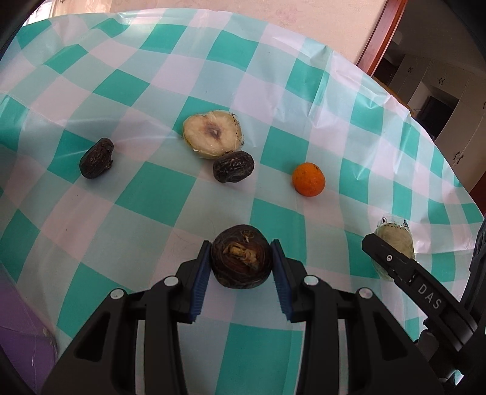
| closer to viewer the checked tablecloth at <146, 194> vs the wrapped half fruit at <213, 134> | the checked tablecloth |
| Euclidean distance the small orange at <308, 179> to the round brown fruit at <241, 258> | 126 mm |
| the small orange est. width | 38 mm |
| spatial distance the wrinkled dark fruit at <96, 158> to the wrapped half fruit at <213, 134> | 118 mm |
